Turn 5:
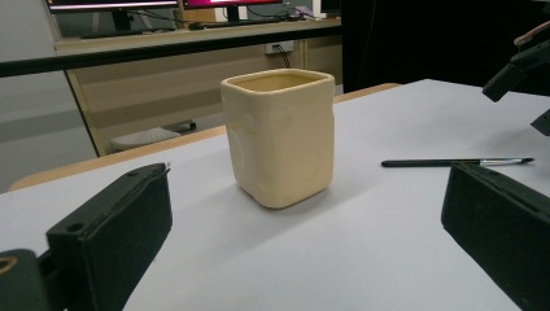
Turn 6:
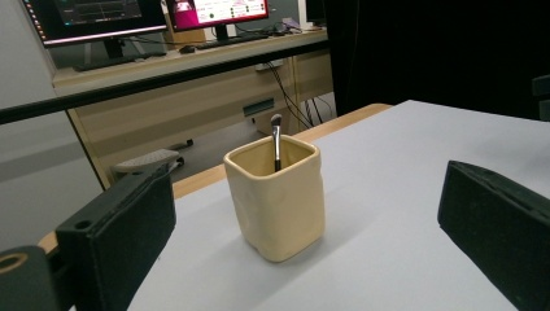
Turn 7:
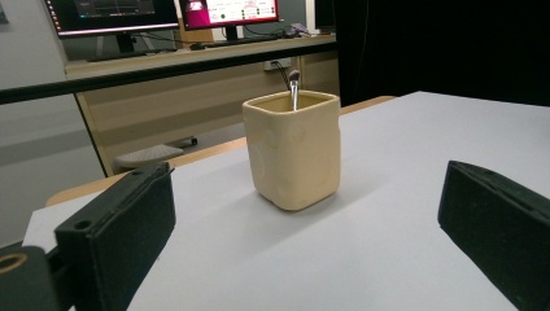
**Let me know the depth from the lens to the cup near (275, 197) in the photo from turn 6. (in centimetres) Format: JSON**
{"estimate_cm": 25.9}

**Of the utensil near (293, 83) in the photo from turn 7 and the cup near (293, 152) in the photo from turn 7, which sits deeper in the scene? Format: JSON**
{"estimate": "utensil"}

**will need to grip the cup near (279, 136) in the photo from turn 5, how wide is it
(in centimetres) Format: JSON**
{"estimate_cm": 9.6}

